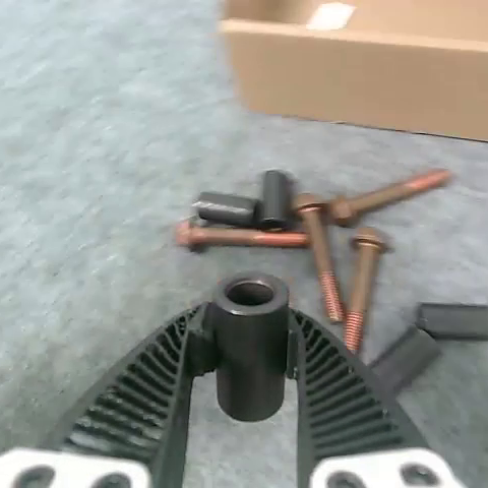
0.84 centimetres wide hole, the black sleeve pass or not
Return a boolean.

false

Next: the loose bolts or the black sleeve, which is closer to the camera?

black sleeve

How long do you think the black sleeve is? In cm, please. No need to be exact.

4

